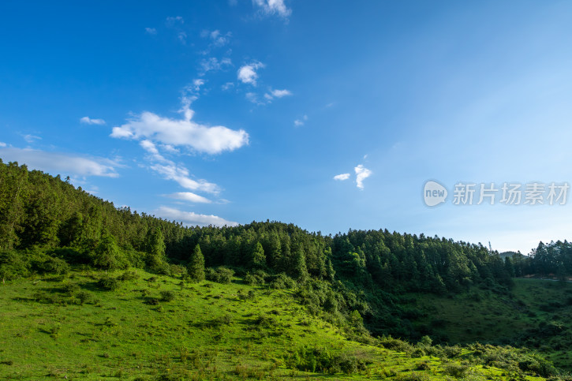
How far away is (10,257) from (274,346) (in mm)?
57631

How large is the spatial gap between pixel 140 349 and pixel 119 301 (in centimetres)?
1791

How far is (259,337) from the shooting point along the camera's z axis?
53148 mm

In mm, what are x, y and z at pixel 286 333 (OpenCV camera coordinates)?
(-69, 31392, 56449)

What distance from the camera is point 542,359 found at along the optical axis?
50047mm

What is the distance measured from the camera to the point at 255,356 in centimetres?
4458

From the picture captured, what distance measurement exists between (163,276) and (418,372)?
68.5m

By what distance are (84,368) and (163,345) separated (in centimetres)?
1386

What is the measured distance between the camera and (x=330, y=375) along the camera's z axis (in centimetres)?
3855

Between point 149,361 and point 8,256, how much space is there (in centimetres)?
4250

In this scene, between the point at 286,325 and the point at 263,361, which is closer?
the point at 263,361

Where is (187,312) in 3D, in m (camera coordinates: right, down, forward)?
(-21.87, 27.18, 56.85)

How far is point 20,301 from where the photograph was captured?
45954 mm

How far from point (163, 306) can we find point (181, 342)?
44.9 ft

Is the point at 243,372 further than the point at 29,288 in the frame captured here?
No

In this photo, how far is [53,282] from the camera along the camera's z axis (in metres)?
55.0

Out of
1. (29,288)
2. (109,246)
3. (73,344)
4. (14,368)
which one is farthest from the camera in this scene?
(109,246)

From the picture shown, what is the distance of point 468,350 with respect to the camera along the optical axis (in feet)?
199

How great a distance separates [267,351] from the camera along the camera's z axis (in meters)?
48.0

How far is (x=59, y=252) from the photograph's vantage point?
68.8 m

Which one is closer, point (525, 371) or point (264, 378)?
point (264, 378)

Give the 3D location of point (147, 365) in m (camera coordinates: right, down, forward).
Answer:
(-19.33, 24.42, 35.54)

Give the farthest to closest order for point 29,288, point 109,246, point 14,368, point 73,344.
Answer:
point 109,246 → point 29,288 → point 73,344 → point 14,368
